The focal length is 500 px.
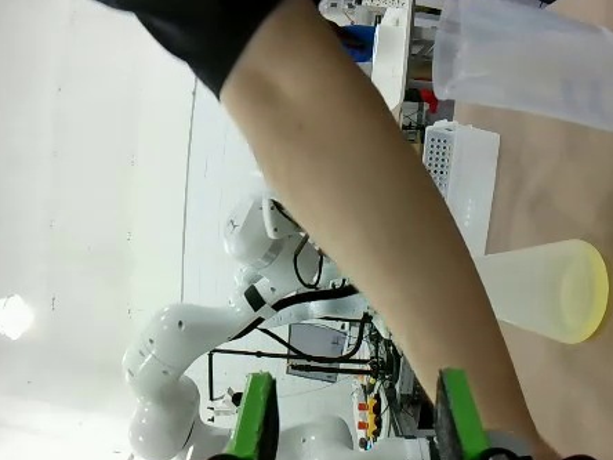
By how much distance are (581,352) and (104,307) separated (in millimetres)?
4739

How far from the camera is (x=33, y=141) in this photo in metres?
4.190

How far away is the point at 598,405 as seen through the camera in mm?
388

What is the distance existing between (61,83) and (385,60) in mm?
3355

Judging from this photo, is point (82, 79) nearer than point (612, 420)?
No

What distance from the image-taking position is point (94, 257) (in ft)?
14.630

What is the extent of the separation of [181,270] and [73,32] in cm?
247.7

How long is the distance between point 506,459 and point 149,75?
4.615m

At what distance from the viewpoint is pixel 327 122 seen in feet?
0.973

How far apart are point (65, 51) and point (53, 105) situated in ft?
1.679

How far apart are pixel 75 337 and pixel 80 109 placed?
2205mm

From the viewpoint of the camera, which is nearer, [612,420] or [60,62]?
[612,420]

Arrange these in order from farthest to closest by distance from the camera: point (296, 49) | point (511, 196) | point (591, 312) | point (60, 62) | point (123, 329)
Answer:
point (123, 329) → point (60, 62) → point (511, 196) → point (591, 312) → point (296, 49)

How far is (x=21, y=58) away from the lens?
4.031 meters

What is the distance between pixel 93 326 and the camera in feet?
15.021

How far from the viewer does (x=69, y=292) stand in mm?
4498

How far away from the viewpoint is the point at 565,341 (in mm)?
462

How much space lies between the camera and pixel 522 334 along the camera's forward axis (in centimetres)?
58.0

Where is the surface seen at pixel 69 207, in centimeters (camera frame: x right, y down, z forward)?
(-222.4, -23.2, 434.7)

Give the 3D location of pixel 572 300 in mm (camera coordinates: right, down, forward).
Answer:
(276, 71, 467)

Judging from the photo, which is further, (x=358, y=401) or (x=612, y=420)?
(x=358, y=401)

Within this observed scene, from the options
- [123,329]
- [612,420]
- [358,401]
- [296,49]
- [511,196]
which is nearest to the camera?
[296,49]

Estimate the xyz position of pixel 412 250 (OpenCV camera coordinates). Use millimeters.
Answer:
(60, 12, 281)
